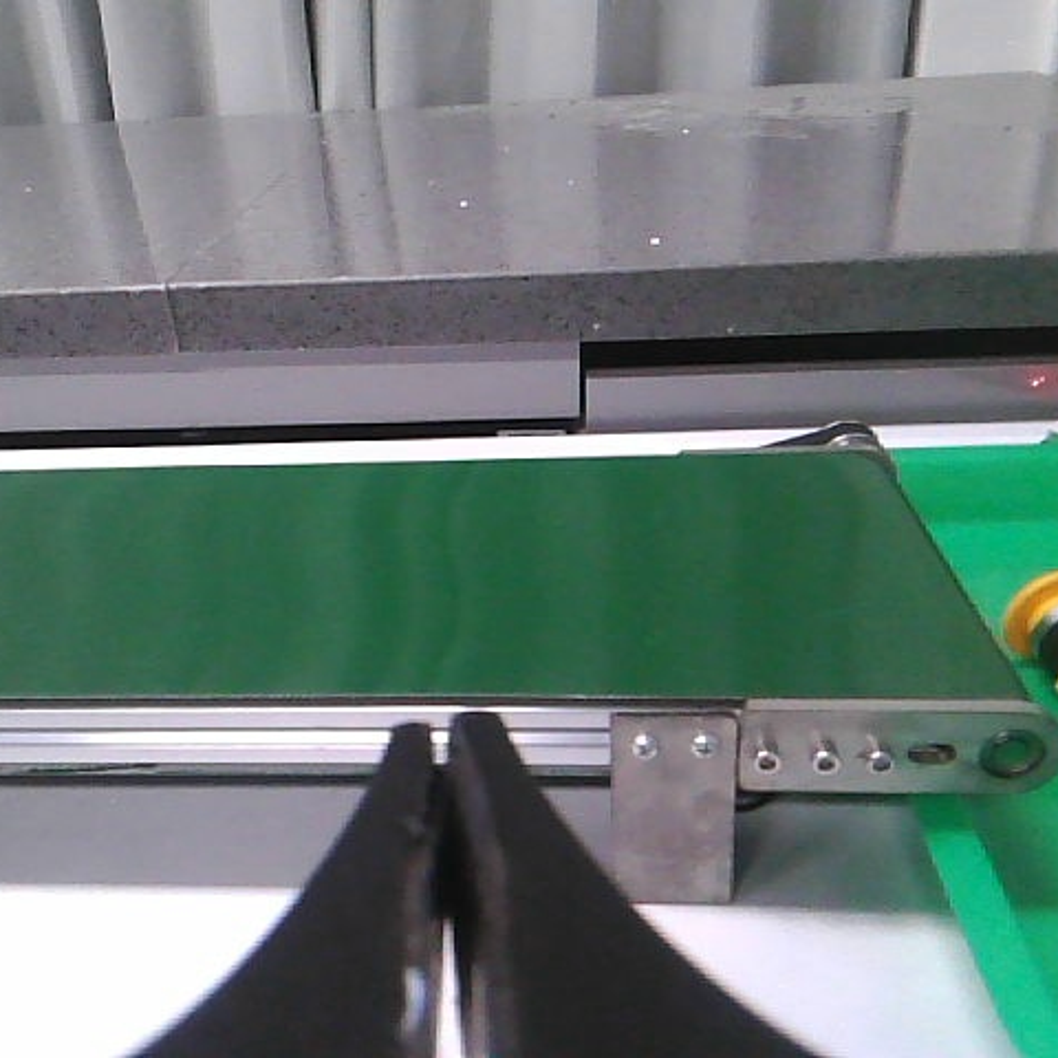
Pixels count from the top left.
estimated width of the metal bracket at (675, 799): 3 cm
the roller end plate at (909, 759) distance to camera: 29 cm
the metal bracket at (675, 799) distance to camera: 30 cm
